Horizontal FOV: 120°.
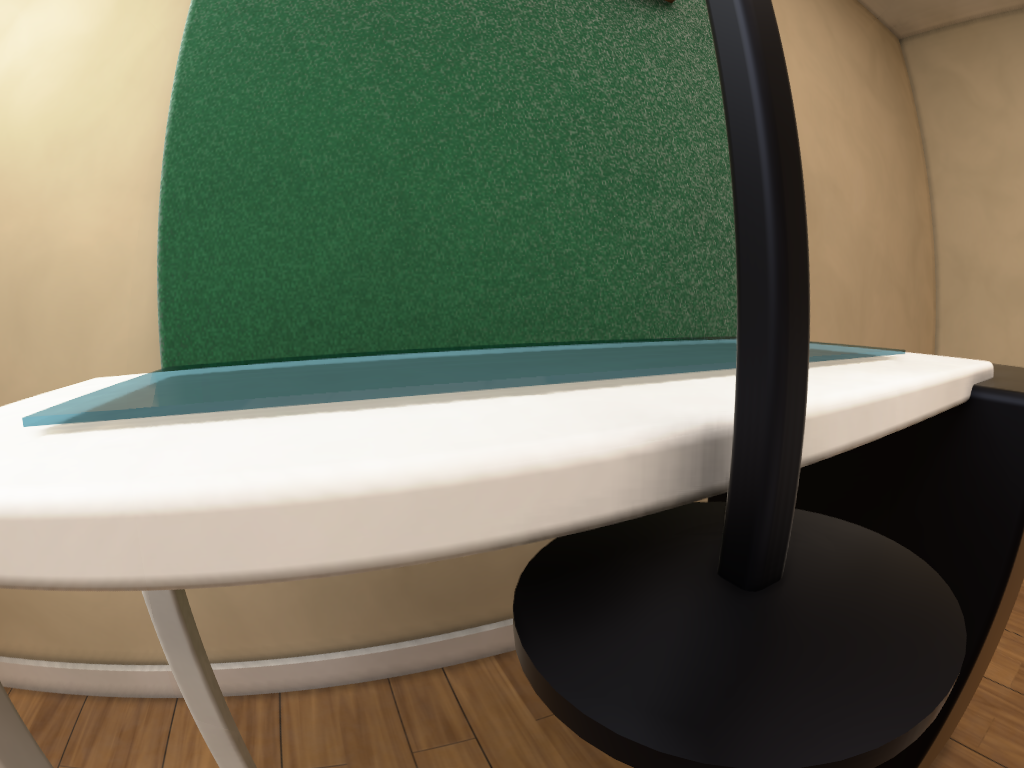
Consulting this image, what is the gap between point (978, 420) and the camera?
0.36m

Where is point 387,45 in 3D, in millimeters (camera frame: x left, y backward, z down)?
(252, -805, -684)

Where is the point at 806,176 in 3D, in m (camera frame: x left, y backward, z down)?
(-1.079, -1.460, -0.761)

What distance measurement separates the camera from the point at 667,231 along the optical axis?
1109mm

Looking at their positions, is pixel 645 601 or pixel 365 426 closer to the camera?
pixel 645 601

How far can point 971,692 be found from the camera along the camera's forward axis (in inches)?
17.89

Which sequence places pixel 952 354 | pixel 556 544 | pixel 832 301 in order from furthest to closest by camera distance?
pixel 952 354 > pixel 832 301 > pixel 556 544

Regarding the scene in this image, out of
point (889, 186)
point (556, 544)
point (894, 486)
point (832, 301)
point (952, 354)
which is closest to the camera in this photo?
point (556, 544)

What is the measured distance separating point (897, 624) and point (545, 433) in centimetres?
15.9

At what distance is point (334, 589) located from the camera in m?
1.00

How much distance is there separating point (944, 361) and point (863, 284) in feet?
5.35

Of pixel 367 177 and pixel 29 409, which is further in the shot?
pixel 367 177

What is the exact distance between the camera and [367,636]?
1.04 metres

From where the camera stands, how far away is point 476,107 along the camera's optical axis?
895 millimetres

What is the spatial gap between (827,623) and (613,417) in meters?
0.12

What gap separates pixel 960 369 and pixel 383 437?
545mm

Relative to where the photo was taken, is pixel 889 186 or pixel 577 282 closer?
pixel 577 282

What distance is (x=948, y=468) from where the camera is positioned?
1.305 ft

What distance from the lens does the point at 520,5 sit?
0.89 metres

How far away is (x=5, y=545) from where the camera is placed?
95 mm

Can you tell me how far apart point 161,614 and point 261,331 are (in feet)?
1.68

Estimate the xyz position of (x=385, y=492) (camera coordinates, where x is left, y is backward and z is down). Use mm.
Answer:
(40, -148, 34)

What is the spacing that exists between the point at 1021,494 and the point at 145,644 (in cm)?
159.2
